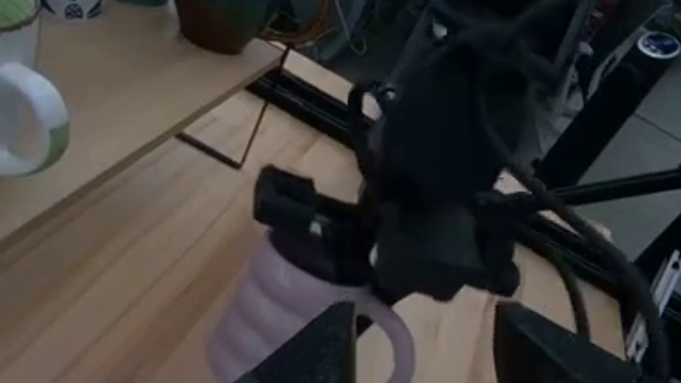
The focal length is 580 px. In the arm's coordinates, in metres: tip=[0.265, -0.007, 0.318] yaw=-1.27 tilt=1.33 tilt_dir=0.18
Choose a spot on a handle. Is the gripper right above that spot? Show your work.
Handle: at (4, 164)
Spot straight below the gripper: below the picture
Gap right in the picture ≈ -0.151 m
Gap up in the picture ≈ 0.169 m
Picture right, in the arm's axes = (cos(yaw), sin(yaw)) = (cos(-1.27), sin(-1.27)) = (0.296, -0.955)
Picture up, in the arm's axes = (-sin(yaw), cos(yaw)) = (0.955, 0.296)
Move = gap right × picture right + gap up × picture up = -0.151 × (0.296, -0.955) + 0.169 × (0.955, 0.296) = (0.117, 0.194) m
Target = tip + move = (0.265, -0.007) + (0.117, 0.194) = (0.382, 0.187) m
Length of the move = √(0.117² + 0.194²) = 0.227 m
Lined up (within 0.02 m)? 0.227 ≥ 0.02, so no
